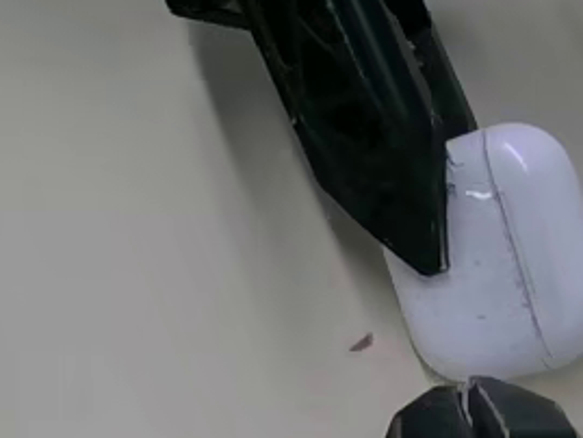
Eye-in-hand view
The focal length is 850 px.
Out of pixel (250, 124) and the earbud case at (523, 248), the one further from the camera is pixel (250, 124).
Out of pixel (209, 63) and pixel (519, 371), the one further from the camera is pixel (209, 63).
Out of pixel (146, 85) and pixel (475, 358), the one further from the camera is pixel (146, 85).
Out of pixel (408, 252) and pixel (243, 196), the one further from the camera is pixel (243, 196).
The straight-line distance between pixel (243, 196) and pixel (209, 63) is 4.0 centimeters.
